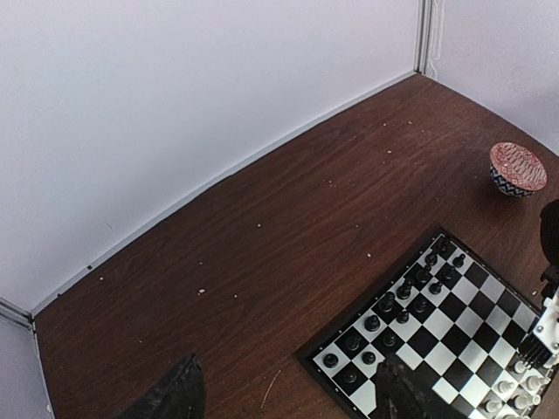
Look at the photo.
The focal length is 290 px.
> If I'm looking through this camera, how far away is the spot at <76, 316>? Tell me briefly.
Its depth is about 41.7 cm.
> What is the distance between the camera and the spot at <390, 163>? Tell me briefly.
I'd say 51.0 cm.
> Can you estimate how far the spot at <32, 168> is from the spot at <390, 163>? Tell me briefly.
That's roughly 60.7 cm.
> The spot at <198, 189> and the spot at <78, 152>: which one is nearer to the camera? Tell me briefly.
It's the spot at <78, 152>.
